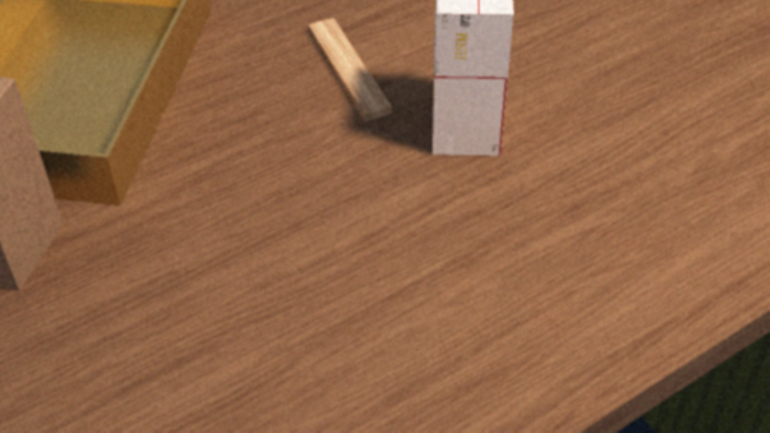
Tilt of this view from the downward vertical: 43 deg
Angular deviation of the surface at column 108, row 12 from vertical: 90 deg
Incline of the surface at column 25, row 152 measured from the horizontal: 90 deg
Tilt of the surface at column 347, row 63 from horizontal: 0 deg
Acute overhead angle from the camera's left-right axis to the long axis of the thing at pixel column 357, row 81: 67 deg
